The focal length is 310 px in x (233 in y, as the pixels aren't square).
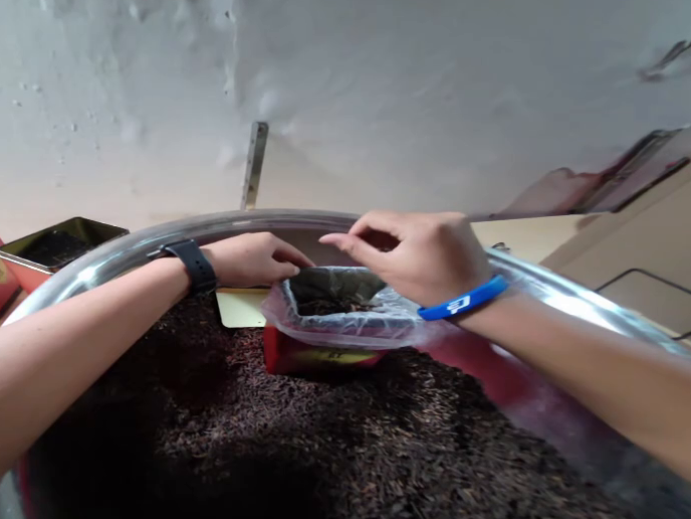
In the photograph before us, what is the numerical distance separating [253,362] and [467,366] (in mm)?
293

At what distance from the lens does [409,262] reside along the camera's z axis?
24.7 centimetres

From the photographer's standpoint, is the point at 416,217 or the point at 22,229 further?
the point at 22,229

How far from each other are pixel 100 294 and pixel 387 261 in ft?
0.670

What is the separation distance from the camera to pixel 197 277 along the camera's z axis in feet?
0.690

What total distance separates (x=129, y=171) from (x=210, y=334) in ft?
1.394

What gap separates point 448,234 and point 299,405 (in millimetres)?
281

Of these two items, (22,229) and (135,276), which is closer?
(135,276)

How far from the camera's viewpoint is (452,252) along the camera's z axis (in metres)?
0.245

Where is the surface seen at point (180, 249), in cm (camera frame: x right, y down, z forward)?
(-11.7, -1.2, 21.1)

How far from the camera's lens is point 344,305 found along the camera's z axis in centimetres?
34.2

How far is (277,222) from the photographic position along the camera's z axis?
48.4cm

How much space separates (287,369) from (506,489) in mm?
219

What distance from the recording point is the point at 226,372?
36.6 cm

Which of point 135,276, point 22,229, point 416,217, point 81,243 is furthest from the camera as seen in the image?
point 22,229

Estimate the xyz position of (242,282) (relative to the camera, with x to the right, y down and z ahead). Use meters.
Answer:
(-0.082, 0.024, 0.250)

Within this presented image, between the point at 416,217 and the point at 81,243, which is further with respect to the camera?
the point at 81,243

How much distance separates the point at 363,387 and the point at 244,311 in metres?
0.203

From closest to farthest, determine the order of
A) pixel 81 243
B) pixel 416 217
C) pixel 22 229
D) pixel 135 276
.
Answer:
pixel 135 276 < pixel 416 217 < pixel 81 243 < pixel 22 229

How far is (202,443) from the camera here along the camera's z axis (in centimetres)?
23.6

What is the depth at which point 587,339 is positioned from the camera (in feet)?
0.811

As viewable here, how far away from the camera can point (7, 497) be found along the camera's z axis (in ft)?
0.315

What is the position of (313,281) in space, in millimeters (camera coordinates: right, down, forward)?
(-35, 32, 371)
